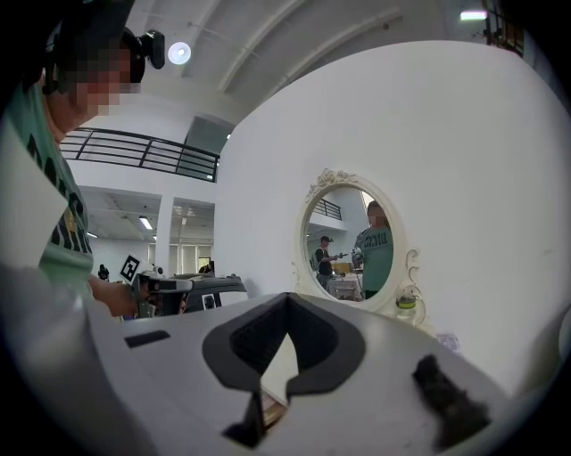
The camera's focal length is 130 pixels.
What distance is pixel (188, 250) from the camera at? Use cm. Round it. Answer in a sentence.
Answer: I'd estimate 517cm.
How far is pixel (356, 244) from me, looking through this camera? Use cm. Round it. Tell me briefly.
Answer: Maybe 57cm.
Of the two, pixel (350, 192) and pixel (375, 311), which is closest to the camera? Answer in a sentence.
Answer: Pixel (375, 311) sits closer.
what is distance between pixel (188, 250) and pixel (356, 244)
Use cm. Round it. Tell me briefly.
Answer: Straight line: 666cm.
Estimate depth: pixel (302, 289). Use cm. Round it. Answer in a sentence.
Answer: That's 73cm.
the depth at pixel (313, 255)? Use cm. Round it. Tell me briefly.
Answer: Looks like 73cm.
